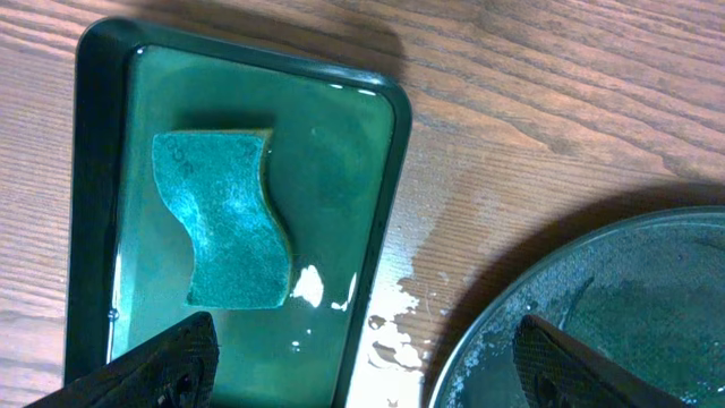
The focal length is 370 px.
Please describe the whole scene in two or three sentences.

A dark-rimmed green tray sits on a wooden surface with a wavy-sided teal piece lying inside it. Part of a round, dark green dish shows at the lower right, and bright patches of light fall on the tray and the wood. Two black gripper fingers reach in from the bottom edge.

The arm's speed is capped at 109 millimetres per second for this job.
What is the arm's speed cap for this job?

109 millimetres per second

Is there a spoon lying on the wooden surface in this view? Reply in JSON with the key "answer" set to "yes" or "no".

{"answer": "no"}

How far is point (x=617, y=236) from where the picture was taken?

0.253m

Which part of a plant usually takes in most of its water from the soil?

The roots

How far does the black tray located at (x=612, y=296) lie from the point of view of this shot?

0.263m

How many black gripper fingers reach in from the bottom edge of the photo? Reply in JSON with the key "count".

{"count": 2}

